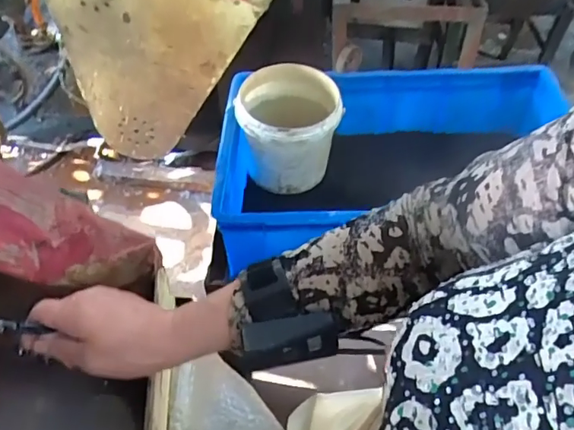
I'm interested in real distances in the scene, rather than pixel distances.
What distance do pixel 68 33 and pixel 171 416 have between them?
117.3 cm

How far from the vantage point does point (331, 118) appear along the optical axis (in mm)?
770

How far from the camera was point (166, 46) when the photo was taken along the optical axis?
4.206 ft

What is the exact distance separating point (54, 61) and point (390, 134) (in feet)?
4.800

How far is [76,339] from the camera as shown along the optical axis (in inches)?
15.30

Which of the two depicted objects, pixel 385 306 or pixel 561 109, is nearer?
pixel 385 306

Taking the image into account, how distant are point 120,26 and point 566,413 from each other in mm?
1315

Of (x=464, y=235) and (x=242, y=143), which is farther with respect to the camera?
(x=242, y=143)

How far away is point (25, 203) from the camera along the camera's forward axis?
50.0 cm

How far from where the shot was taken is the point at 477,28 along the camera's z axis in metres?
1.327

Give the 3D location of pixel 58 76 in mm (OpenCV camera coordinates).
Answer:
(-805, -490, 1789)

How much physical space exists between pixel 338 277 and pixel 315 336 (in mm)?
47

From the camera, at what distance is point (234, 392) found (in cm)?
62.2

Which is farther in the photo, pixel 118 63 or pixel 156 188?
pixel 156 188

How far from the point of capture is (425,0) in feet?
6.850

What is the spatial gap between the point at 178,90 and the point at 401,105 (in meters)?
0.755

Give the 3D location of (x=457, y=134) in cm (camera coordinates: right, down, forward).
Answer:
(31.7, -14.9, 96.5)

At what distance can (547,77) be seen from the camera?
2.859 feet

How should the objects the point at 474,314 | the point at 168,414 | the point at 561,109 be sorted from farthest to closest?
the point at 561,109 → the point at 168,414 → the point at 474,314

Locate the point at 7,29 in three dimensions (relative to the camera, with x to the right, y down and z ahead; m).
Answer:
(-1.028, -0.685, 1.863)

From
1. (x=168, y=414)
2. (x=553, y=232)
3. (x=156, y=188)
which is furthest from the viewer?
(x=156, y=188)

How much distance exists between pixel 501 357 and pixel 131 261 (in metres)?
0.362

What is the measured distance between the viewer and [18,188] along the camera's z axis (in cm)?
50.8
